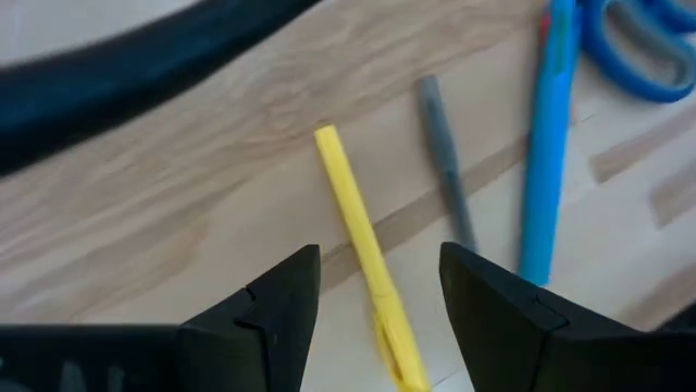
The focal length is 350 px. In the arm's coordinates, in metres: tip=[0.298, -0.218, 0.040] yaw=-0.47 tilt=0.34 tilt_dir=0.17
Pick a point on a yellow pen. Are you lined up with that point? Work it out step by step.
Yellow pen: pixel (358, 234)
Spot straight below the gripper: (347, 230)
Gap right in the picture ~ 0.004 m
Gap up in the picture ~ -0.001 m
Picture right, in the arm's axes = (cos(yaw), sin(yaw)) = (cos(-0.47), sin(-0.47)) = (0.892, -0.453)
Picture up, in the arm's axes = (-sin(yaw), cos(yaw)) = (0.453, 0.892)
Move = gap right * picture right + gap up * picture up = 0.004 * (0.892, -0.453) + (-0.001) * (0.453, 0.892) = (0.003, -0.003) m
New position = tip + move = (0.298, -0.218) + (0.003, -0.003) = (0.301, -0.221) m
Distance to move = sqrt(0.003**2 + (-0.003)**2) = 0.004 m
Lined up (within 0.02 m)? 0.004 < 0.02, so yes
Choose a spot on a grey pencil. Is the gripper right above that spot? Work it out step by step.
Grey pencil: pixel (443, 174)
Spot straight below the gripper: (347, 230)
Gap right in the picture ~ 0.045 m
Gap up in the picture ~ 0.023 m
Picture right, in the arm's axes = (cos(yaw), sin(yaw)) = (cos(-0.47), sin(-0.47)) = (0.892, -0.453)
Picture up, in the arm's axes = (-sin(yaw), cos(yaw)) = (0.453, 0.892)
Move = gap right * picture right + gap up * picture up = 0.045 * (0.892, -0.453) + 0.023 * (0.453, 0.892) = (0.051, 0.000) m
New position = tip + move = (0.298, -0.218) + (0.051, 0.000) = (0.349, -0.218) m
Distance to move = sqrt(0.051**2 + 0.000**2) = 0.051 m
Lined up (within 0.02 m)? 0.051 >= 0.02, so no
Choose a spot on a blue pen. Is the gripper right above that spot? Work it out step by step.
Blue pen: pixel (544, 142)
Spot straight below the gripper: (347, 230)
Gap right in the picture ~ 0.090 m
Gap up in the picture ~ 0.037 m
Picture right, in the arm's axes = (cos(yaw), sin(yaw)) = (cos(-0.47), sin(-0.47)) = (0.892, -0.453)
Picture up, in the arm's axes = (-sin(yaw), cos(yaw)) = (0.453, 0.892)
Move = gap right * picture right + gap up * picture up = 0.090 * (0.892, -0.453) + 0.037 * (0.453, 0.892) = (0.097, -0.008) m
New position = tip + move = (0.298, -0.218) + (0.097, -0.008) = (0.395, -0.226) m
Distance to move = sqrt(0.097**2 + (-0.008)**2) = 0.097 m
Lined up (within 0.02 m)? 0.097 >= 0.02, so no
